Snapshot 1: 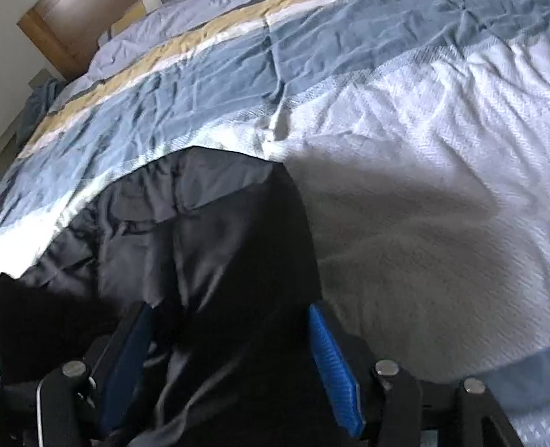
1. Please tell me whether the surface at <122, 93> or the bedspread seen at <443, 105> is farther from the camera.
The surface at <122, 93> is deeper.
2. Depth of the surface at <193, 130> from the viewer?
It's about 0.409m away.
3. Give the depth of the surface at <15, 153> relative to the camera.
Somewhere near 1.289m.
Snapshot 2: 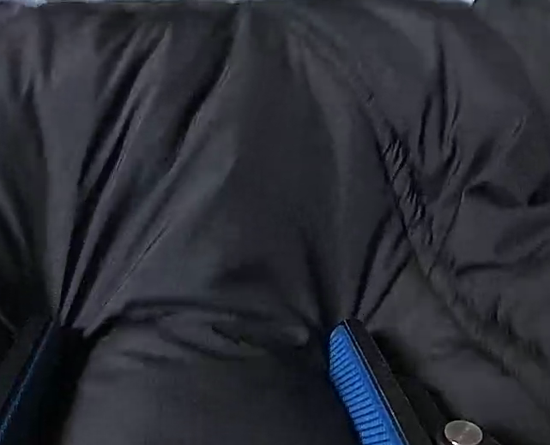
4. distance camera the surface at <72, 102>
Looks like 0.125m.
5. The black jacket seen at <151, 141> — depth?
I'd estimate 0.126m.
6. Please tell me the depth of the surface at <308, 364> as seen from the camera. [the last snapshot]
Somewhere near 0.116m.
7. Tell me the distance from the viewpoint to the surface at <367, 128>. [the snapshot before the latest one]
Roughly 0.284m.
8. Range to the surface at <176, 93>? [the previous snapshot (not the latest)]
I'd say 0.517m.
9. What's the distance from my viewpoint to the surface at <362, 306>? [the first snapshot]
It's about 0.190m away.
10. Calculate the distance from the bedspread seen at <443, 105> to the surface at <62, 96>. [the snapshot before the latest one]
The distance is about 1.339m.
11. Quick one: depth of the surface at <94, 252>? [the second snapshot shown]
Close to 0.116m.
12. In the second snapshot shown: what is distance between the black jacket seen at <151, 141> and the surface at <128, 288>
roughly 0.037m
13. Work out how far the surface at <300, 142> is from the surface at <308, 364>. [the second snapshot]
Estimated: 0.059m.
